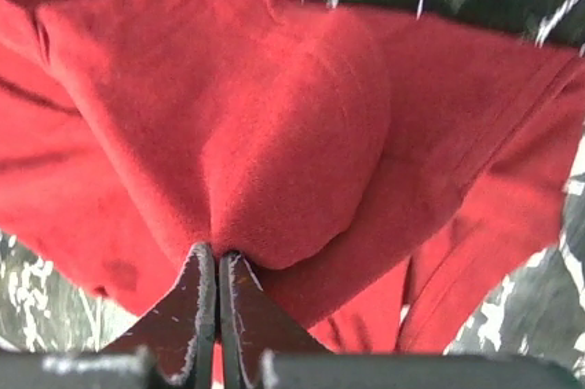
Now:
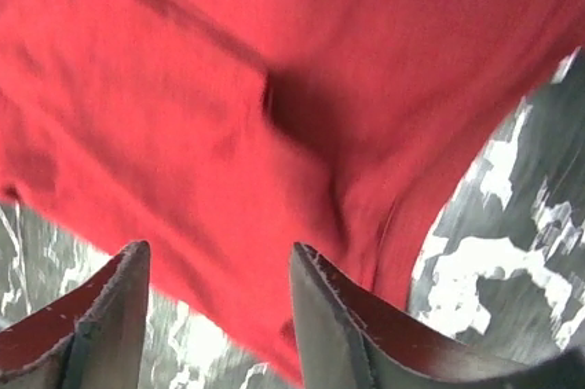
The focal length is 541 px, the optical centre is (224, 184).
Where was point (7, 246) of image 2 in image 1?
[85, 328]
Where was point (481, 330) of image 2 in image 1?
out of view
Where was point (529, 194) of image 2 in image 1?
[516, 341]
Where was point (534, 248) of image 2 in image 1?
hidden
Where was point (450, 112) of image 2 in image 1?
[454, 279]
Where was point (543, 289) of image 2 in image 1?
out of view
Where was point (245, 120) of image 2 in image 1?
hidden
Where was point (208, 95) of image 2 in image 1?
hidden
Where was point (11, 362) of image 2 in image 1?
on the gripper
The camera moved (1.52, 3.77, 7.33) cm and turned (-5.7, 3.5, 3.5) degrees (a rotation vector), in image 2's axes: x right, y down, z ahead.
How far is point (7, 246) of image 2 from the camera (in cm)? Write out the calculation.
In image 1: (85, 328)
Lens distortion: small
Corrected for the turn = (85, 328) rotated by (5.7, -3.5, -3.5) degrees = (60, 283)
Shift in x = 60 - 7 = 53 px
Pixels from centre = 60 - 224 = -164 px
Depth = (focal length * move right - pixels from centre * move ahead) / shift = (541 * 1.52 - (-164) * 7.33) / 53 = (822.32 - (-1202.12)) / 53 = 2024.44 / 53 = 38.2 cm
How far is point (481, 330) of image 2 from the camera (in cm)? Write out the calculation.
In image 1: out of view, so can't triangulate
Depth by eye ≈ 22.8 cm
